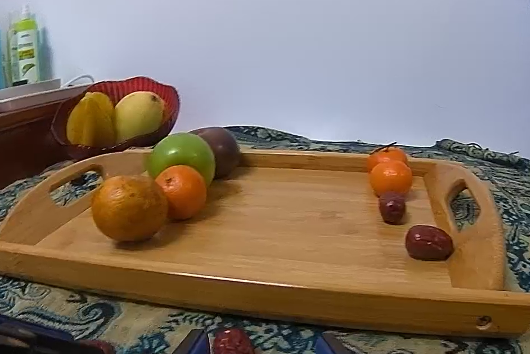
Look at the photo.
If you read the image row by row starting at the bottom edge, which of the dark fruit at <426, 243> or the green apple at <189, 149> comes up first?
Answer: the dark fruit
To help someone find the dark fruit at <426, 243>, should I tell them to look right of the green apple in the image?
Answer: yes
If the picture loses rows of pixels from its top, does the green apple outlast the dark fruit at <426, 243>?
Answer: no
Answer false or true: the dark fruit at <426, 243> is to the right of the green apple.
Answer: true
